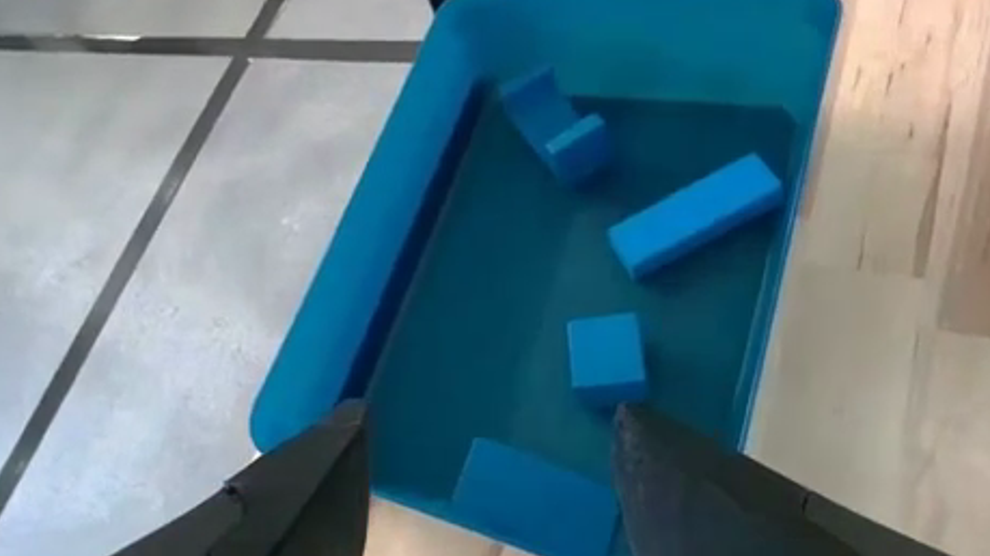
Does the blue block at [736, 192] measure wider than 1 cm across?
Yes
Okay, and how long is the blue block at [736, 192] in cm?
7.5 cm
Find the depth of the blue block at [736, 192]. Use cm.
30.9 cm
